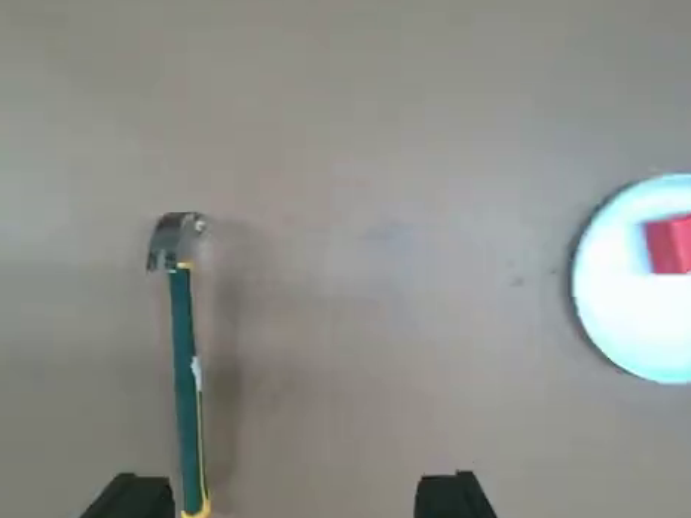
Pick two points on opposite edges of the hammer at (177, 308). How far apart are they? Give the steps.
Physical span ≈ 24.0 cm
Opposite edges: (176, 212), (180, 468)
Span in pixels = √((180 − 176)² + (468 − 212)²) = 256 px
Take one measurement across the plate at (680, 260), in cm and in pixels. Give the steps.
Physical span ≈ 18.5 cm
Opposite edges: (680, 174), (680, 382)
Span in pixels = 382 − 174 = 208 px
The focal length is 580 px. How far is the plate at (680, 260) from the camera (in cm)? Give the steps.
Depth = focal length × physical span / span in pixels = 580 × 18.5 / 208 = 51.6 cm
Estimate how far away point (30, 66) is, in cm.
52.2
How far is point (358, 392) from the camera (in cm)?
53.5
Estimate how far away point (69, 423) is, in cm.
54.5
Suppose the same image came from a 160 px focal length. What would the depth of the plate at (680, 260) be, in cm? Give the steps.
Depth = focal length × physical span / span in pixels = 160 × 18.5 / 208 = 14.2 cm
